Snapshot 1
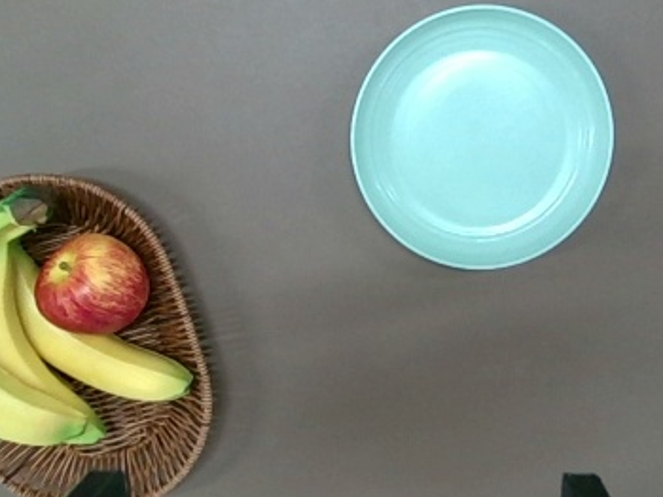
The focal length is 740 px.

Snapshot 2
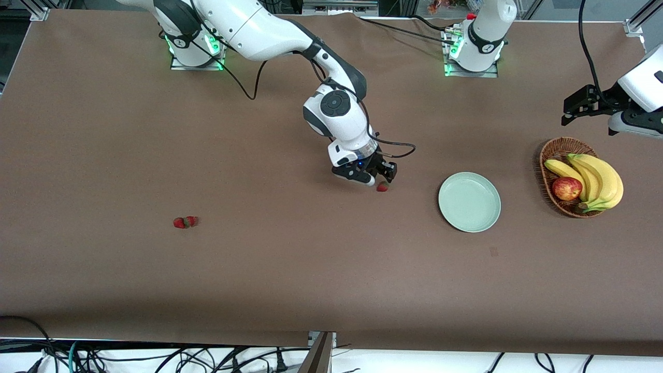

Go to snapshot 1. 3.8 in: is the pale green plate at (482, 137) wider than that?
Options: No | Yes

Yes

